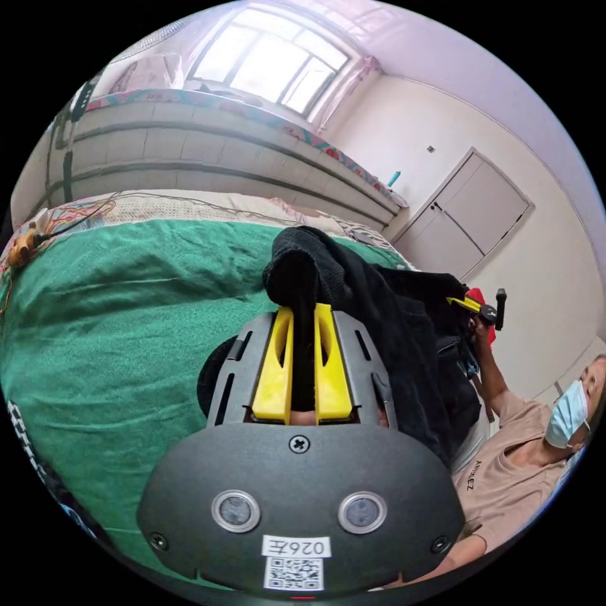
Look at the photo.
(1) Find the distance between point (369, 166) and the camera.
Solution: The depth is 2168 mm.
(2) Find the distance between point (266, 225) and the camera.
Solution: The depth is 428 mm.
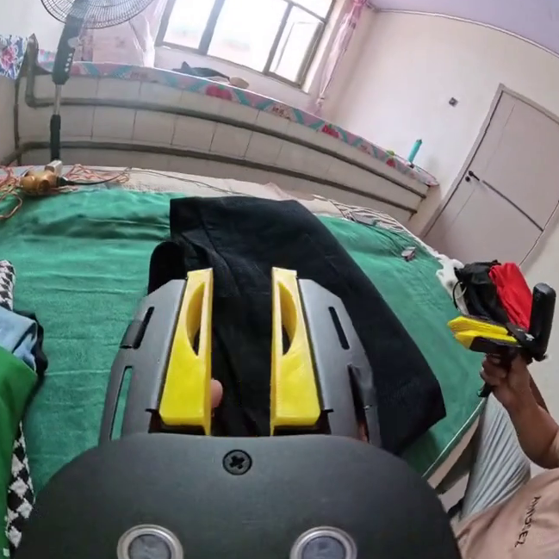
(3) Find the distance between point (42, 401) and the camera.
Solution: The depth is 165 mm.
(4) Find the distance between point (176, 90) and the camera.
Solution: The depth is 932 mm.
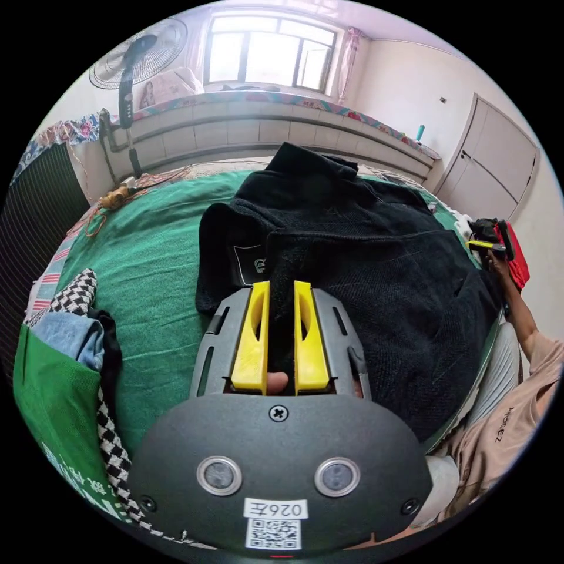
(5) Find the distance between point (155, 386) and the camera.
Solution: The depth is 145 mm.
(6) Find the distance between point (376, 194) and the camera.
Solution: The depth is 424 mm.
